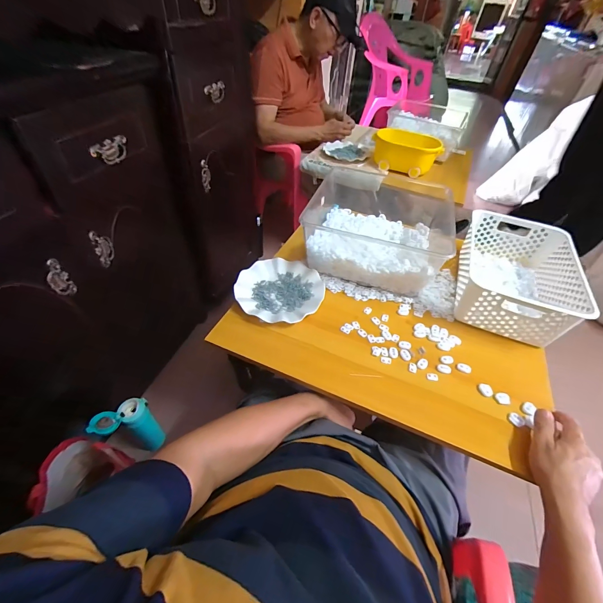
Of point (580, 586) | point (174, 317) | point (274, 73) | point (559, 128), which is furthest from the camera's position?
point (559, 128)

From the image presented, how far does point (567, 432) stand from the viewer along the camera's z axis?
1.424 feet

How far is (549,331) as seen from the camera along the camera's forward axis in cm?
54.3

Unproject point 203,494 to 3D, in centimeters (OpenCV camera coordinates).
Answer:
(-11.0, 21.7, 33.8)

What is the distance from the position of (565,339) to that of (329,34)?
162.9 centimetres

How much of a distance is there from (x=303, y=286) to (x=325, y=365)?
0.18 metres

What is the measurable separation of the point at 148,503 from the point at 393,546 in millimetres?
242

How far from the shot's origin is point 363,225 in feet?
2.56

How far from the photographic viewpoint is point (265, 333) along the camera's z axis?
582 mm

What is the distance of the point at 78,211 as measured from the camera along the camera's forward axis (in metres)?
0.60

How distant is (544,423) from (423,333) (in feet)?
0.73

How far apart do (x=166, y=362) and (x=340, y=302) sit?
70.4cm

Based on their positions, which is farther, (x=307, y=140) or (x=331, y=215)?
(x=307, y=140)

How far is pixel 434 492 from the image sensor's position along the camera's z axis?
47.4 cm

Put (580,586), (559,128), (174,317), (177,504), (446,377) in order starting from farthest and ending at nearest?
(559,128), (174,317), (446,377), (580,586), (177,504)

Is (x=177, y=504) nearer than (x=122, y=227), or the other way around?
(x=177, y=504)

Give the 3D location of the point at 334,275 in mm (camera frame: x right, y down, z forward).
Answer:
(74, -60, 682)

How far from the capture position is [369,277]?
647mm

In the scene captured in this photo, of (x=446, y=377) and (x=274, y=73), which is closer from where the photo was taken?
(x=446, y=377)

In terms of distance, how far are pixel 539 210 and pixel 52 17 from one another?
1496 mm

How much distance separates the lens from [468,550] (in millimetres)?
404

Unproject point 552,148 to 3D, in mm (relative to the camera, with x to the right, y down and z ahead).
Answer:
(1436, -875, 1723)

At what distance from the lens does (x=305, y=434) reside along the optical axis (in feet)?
1.57
